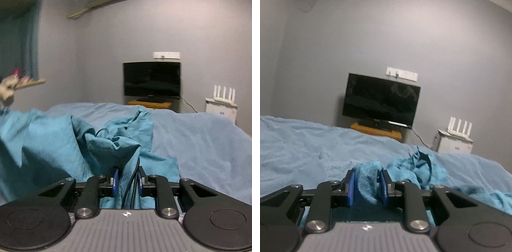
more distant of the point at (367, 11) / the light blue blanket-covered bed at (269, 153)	point at (367, 11)
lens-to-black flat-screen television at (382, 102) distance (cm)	176
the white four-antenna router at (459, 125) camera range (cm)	188
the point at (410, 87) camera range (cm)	172
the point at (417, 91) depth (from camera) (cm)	173
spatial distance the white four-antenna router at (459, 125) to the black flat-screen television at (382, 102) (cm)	92
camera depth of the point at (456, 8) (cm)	170
